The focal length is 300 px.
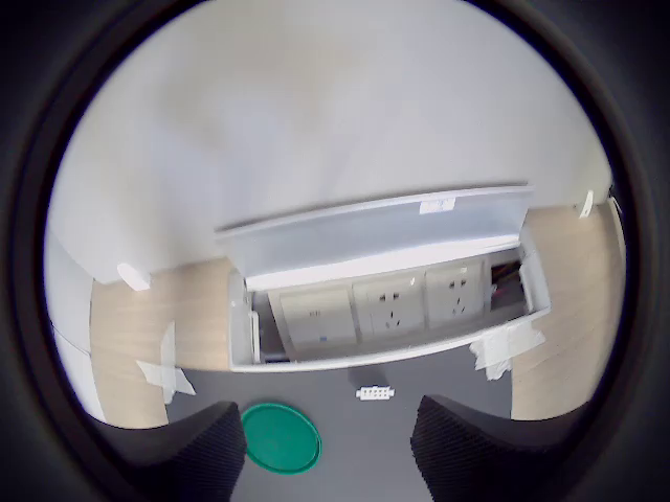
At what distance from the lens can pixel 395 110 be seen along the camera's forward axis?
0.157 meters

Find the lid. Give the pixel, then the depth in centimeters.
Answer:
(280, 439), 21.9 centimeters

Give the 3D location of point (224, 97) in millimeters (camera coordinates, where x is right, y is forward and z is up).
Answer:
(-66, 132, 95)

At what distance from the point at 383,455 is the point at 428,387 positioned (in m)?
0.079

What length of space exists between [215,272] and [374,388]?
0.215 m

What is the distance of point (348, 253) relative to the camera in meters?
0.281

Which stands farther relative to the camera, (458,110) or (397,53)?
(458,110)

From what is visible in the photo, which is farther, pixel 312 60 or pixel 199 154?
pixel 199 154

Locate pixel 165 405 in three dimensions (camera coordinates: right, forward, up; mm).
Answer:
(-218, 247, -185)

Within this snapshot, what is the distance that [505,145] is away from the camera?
179 millimetres

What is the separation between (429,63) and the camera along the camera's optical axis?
0.119 metres

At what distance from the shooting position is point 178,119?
0.135 metres

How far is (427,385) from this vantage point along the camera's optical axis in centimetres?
22.5

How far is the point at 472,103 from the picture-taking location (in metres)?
0.144

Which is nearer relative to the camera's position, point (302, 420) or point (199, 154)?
point (199, 154)

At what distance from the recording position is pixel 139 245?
256 mm

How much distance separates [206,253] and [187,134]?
0.166m

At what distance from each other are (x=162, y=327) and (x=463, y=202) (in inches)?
14.28

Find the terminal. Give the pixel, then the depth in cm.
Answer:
(374,393), 22.8 cm
